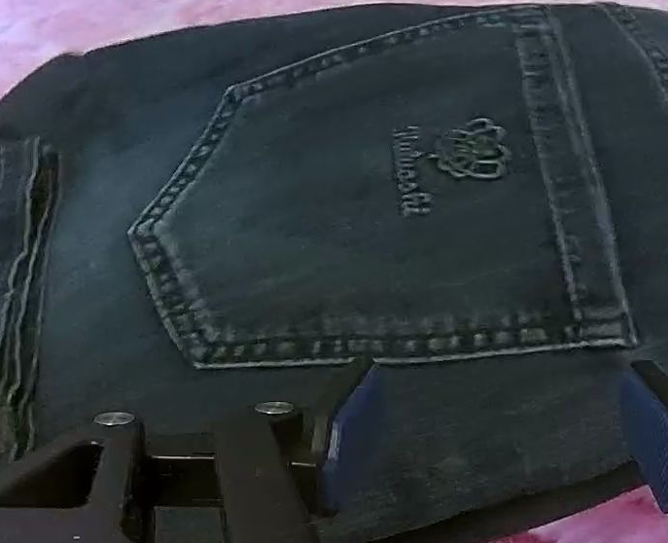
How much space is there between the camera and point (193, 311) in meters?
0.230

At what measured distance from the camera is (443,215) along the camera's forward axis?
0.762 ft

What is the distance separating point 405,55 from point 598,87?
77 mm

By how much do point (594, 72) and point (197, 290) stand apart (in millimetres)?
166

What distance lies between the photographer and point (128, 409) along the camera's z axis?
0.212 m

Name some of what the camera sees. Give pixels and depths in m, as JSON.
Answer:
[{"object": "jeans", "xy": [407, 172], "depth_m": 0.246}]

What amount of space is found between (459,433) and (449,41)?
0.163 meters

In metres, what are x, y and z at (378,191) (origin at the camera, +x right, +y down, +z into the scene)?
(0.015, -0.027, 0.245)

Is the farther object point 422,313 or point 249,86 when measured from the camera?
point 249,86

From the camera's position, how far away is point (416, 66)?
0.904 feet

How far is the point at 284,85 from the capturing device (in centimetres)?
29.2

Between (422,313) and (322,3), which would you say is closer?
(422,313)

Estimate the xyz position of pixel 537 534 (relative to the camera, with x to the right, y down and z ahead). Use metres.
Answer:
(0.065, 0.090, 0.228)

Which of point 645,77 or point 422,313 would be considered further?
point 645,77

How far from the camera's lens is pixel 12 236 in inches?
10.88

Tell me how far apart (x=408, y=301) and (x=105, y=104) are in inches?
7.33

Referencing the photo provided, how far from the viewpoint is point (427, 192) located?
0.783ft

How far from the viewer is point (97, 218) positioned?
277 millimetres
